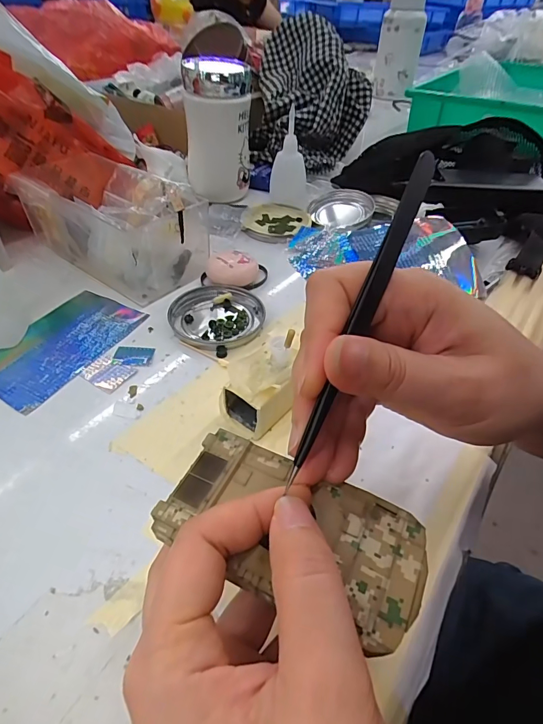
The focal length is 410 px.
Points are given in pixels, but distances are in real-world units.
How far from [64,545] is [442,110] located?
2.636 feet

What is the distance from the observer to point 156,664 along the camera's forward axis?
0.368 ft

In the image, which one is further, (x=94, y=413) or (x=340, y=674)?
(x=94, y=413)

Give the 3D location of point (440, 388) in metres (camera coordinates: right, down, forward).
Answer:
(0.059, 0.009, 0.145)

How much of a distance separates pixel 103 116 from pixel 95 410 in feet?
1.15

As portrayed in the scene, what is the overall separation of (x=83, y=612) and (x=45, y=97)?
410 mm

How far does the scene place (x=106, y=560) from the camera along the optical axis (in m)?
0.21

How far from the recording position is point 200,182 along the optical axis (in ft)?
1.71

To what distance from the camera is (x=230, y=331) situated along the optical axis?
0.34 meters

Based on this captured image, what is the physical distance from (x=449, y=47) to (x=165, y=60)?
1569 millimetres

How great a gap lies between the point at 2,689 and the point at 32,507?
82 millimetres

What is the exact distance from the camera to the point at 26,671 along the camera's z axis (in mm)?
176

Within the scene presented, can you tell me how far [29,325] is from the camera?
0.34 metres

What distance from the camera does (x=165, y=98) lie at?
0.56m

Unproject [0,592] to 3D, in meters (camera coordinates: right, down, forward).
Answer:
(-0.129, 0.110, 0.197)

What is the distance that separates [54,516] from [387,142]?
60.1 centimetres

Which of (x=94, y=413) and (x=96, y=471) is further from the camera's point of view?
(x=94, y=413)

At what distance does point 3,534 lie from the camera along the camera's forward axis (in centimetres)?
21.7

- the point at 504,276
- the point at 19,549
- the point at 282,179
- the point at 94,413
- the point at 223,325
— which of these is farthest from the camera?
the point at 282,179

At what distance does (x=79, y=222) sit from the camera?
0.35 metres

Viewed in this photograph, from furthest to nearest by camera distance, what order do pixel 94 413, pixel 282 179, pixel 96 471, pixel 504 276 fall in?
pixel 282 179 → pixel 504 276 → pixel 94 413 → pixel 96 471

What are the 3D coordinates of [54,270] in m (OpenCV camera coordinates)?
(-0.212, -0.090, 0.403)

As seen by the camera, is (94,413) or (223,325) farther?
(223,325)
